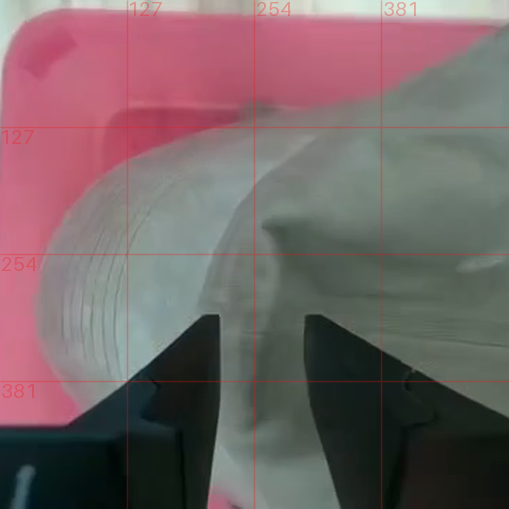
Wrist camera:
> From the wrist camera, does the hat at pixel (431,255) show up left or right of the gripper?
Right, that's it.
